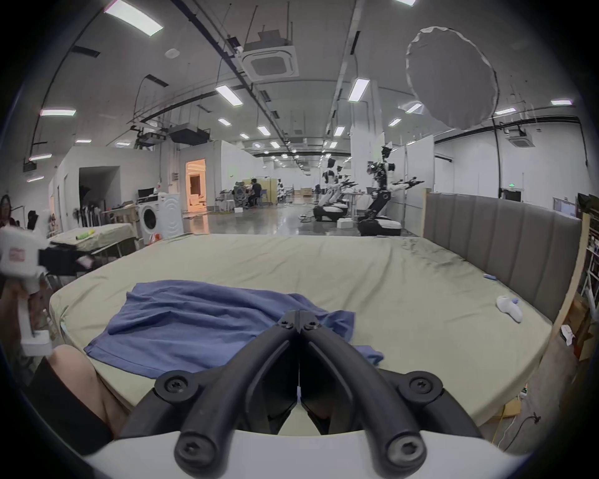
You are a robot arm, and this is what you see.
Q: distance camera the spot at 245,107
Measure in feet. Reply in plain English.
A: Looks like 20.6 feet.
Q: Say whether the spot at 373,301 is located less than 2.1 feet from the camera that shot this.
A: Yes
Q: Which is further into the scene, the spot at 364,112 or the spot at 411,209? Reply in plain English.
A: The spot at 364,112.
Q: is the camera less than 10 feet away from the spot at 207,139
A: No
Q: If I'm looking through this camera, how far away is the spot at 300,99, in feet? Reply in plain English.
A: The depth is 20.6 feet.
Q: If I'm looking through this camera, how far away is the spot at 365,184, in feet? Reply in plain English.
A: 19.4 feet.
